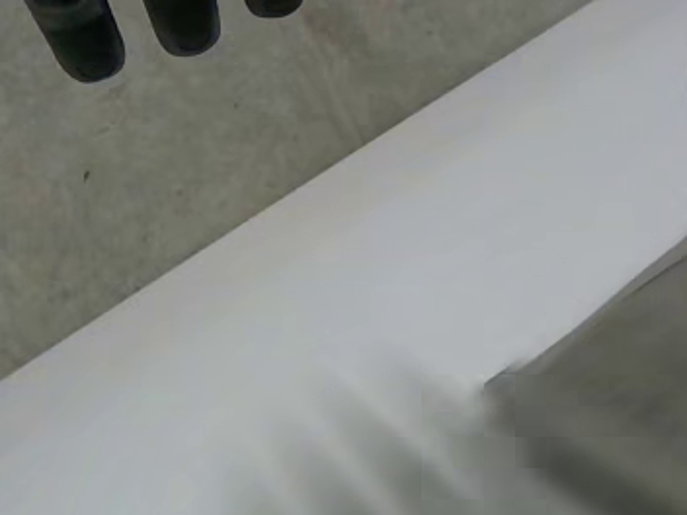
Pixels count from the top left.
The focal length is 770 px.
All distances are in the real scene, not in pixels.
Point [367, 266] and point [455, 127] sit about 19.9 cm from each other.
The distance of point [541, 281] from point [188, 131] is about 39.2 cm.
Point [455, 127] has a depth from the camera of 61.0 cm.
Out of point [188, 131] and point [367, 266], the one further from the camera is point [188, 131].
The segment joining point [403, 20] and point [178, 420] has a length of 43.7 cm.
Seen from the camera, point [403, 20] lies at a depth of 69.4 cm.
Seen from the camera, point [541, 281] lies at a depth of 34.4 cm.
